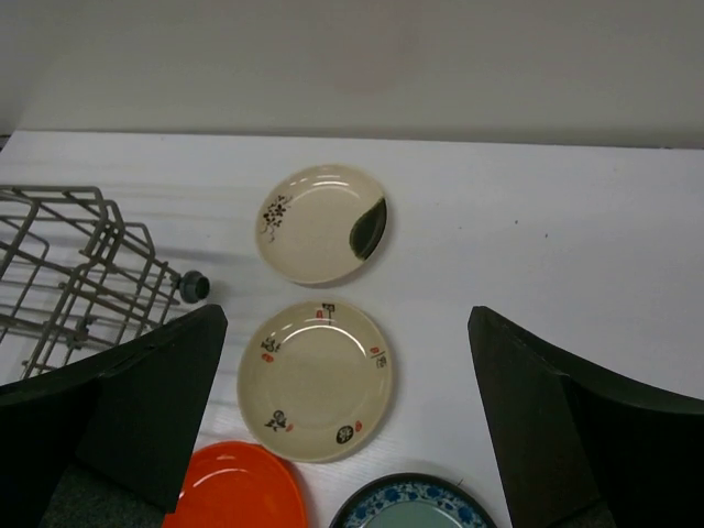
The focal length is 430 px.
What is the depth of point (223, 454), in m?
0.394
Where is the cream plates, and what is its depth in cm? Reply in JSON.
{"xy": [316, 378], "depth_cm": 41.7}
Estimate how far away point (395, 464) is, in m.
0.372
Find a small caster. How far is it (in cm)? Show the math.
Position in the image: (195, 287)
Endpoints: (193, 271), (193, 303)
Size in the image = 303 - 271 = 32 px
True size ~ 3.3 cm
Depth = focal length * true size / size in the image = 430 * 3.3 / 32 = 44.3 cm
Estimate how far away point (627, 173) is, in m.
0.442
